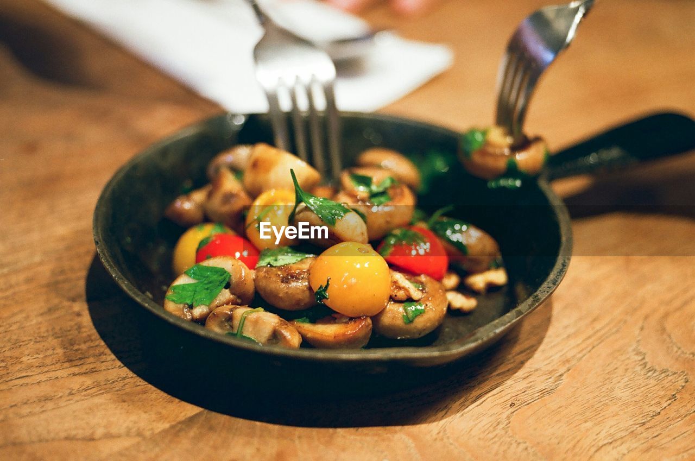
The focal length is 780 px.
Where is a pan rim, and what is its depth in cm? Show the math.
Position in the image: (339, 355)
Edges: (96, 240), (544, 300)
Apparent span = √((544 - 96)² + (300 - 240)²) = 452 px
Real span ≈ 14.1 cm
Depth = focal length × real span / apparent span = 780 × 14.1 / 452 = 24.3 cm
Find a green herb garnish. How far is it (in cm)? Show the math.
Position in the image: (201, 285)
Edges: (169, 300), (228, 272)
Apparent span = √((228 - 169)² + (300 - 272)²) = 65 px
Real span ≈ 2.2 cm
Depth = focal length × real span / apparent span = 780 × 2.2 / 65 = 26.4 cm
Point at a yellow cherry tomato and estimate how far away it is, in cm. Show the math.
Position in the image: (352, 279)
Edges: (315, 260), (387, 298)
Apparent span = √((387 - 315)² + (298 - 260)²) = 81 px
Real span ≈ 2.8 cm
Depth = focal length × real span / apparent span = 780 × 2.8 / 81 = 27.0 cm
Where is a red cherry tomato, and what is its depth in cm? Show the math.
Position in the image: (415, 252)
Edges: (384, 239), (448, 264)
Apparent span = √((448 - 384)² + (264 - 239)²) = 69 px
Real span ≈ 2.6 cm
Depth = focal length × real span / apparent span = 780 × 2.6 / 69 = 29.4 cm
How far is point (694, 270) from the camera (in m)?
0.339
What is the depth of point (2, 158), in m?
0.399
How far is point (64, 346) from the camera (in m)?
0.284
